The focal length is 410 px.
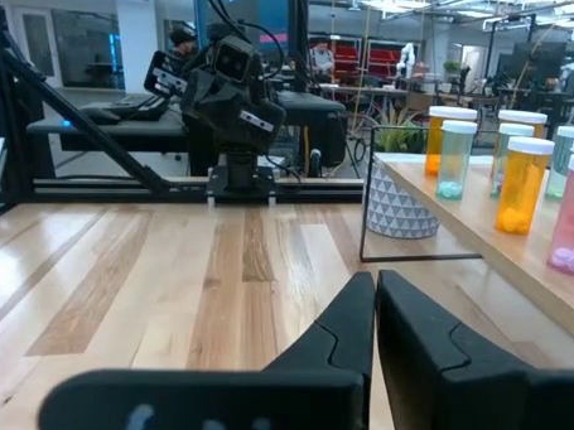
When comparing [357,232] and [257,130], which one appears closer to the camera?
[257,130]

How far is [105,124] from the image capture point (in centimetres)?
110.4

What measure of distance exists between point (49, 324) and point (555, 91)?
520.4 cm

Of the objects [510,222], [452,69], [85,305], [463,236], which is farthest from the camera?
[452,69]

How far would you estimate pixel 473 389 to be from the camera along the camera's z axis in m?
0.047

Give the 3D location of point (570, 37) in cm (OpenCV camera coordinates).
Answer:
(302.9, -190.9, 401.5)

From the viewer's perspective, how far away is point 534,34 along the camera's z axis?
13.411 ft

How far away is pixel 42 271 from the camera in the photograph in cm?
51.3

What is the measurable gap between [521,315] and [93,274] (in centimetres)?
49.1

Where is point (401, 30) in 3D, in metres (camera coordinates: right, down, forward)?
(1.255, -2.009, 4.337)

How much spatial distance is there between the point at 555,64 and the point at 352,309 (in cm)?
527.4

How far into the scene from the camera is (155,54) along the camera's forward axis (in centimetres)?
55.8

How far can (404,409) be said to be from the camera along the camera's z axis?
74 millimetres

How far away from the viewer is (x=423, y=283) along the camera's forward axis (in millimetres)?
489

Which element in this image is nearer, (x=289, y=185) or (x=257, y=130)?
(x=257, y=130)

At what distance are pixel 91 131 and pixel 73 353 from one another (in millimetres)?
432

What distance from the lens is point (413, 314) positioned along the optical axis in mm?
75

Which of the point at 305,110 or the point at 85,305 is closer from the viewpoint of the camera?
the point at 85,305

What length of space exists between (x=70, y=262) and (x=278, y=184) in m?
0.394

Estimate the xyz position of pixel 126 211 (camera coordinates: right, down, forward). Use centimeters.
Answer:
(-26.2, -0.6, 71.4)

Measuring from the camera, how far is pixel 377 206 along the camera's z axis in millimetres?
623

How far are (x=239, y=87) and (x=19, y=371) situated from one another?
399 millimetres

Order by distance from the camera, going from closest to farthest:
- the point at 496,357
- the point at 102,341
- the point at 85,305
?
the point at 496,357 < the point at 102,341 < the point at 85,305
